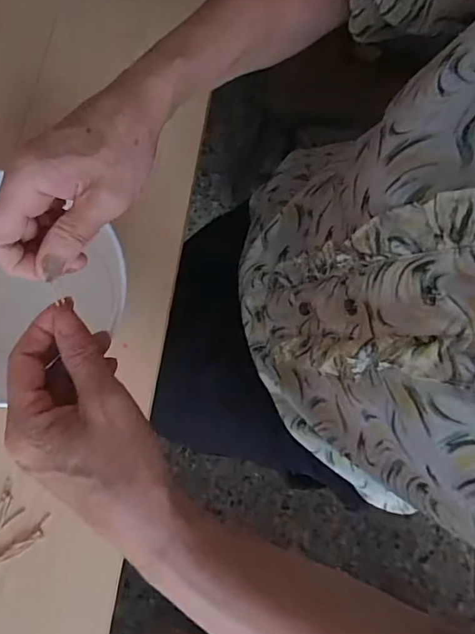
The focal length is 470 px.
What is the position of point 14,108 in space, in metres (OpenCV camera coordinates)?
(-0.253, -0.238, 0.458)

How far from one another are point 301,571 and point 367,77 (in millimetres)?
574

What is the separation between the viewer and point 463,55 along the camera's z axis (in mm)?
258

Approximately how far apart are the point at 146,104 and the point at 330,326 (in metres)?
0.215

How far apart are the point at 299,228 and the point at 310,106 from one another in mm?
312

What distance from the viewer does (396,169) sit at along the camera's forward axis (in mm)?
294

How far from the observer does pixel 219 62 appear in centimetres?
28.6

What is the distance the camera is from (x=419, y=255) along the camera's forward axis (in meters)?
0.289

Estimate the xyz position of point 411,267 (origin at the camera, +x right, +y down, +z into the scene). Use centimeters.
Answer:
(9.2, -3.5, 29.3)

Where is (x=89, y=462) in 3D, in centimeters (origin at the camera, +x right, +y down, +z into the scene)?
(-7.8, 6.8, 24.1)

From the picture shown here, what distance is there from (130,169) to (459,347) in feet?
0.639

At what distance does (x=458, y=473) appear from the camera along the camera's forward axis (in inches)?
11.28

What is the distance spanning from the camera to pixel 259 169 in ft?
3.396

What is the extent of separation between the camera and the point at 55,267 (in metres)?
0.259

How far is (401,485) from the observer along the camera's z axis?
352mm

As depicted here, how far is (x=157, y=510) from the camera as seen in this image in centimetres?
24.6

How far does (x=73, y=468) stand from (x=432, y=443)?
0.191 meters

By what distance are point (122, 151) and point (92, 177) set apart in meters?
0.022
